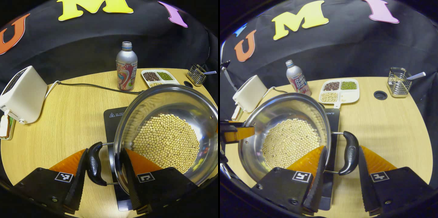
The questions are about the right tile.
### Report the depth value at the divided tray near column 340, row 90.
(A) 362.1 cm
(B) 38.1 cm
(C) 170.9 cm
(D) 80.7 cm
(B) 38.1 cm

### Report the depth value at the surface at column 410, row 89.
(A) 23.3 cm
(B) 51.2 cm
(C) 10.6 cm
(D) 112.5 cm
(B) 51.2 cm

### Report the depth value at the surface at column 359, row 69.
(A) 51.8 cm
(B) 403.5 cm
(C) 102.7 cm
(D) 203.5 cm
(A) 51.8 cm

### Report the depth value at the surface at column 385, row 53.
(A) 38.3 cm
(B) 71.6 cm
(A) 38.3 cm

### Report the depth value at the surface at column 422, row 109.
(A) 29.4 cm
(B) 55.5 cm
(B) 55.5 cm

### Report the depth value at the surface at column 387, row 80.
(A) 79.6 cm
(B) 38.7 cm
(B) 38.7 cm

